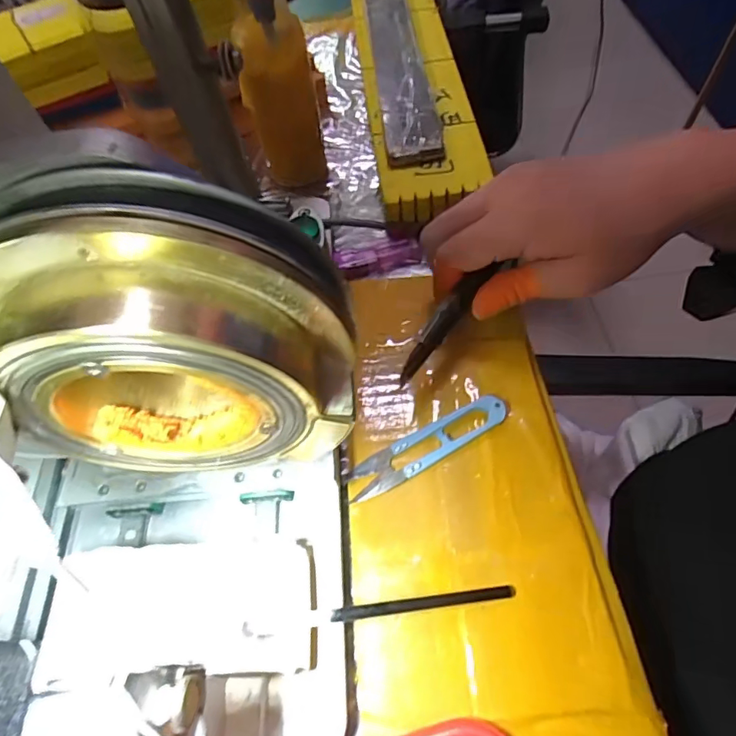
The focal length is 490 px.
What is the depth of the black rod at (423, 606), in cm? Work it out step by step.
Edge pixels: (330, 618), (515, 590)
Physical size ≈ 8.9 cm
Apparent size = sqrt((515 - 330)^2 + (618 - 590)^2) = 187 px
Distance from the camera = focal length * physical size / apparent size = 490 * 8.9 / 187 = 23.3 cm
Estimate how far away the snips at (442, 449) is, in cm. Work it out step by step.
Edge pixels: (350, 500), (507, 408)
Physical size ≈ 10.6 cm
Apparent size = sqrt((507 - 350)^2 + (500 - 408)^2) = 182 px
Distance from the camera = focal length * physical size / apparent size = 490 * 10.6 / 182 = 28.5 cm
